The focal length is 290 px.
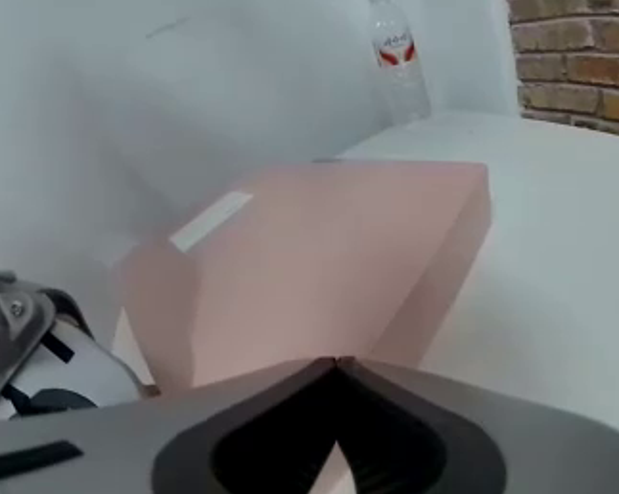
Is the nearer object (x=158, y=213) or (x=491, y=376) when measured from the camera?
(x=491, y=376)

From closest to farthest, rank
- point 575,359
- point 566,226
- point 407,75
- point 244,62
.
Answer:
point 575,359 → point 566,226 → point 407,75 → point 244,62

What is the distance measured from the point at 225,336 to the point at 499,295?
0.166 metres

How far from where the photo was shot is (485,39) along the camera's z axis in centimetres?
40.4

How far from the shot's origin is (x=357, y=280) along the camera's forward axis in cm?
14.8

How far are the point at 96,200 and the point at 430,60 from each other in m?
0.632

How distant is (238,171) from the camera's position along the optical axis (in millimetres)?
530

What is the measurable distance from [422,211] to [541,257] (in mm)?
95

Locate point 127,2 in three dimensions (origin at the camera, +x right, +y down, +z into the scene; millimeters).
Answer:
(-311, -388, 343)

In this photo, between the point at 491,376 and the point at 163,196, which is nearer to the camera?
the point at 491,376

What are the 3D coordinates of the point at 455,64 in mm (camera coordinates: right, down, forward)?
(253, -321, 414)

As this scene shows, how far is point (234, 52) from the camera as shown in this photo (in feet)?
1.429

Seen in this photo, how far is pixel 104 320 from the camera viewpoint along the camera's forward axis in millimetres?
562

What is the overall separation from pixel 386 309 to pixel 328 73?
20.20 inches

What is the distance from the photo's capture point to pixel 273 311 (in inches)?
6.01

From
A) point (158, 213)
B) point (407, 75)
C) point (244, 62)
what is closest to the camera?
point (407, 75)

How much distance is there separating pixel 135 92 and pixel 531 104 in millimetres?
751

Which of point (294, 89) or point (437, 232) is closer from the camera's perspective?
point (437, 232)

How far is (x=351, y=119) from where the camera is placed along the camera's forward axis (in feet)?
1.816

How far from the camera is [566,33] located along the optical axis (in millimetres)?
301

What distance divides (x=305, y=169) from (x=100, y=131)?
395 millimetres

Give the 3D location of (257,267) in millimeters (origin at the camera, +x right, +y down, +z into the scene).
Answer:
(-32, 13, 181)

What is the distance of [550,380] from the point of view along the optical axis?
0.113 meters
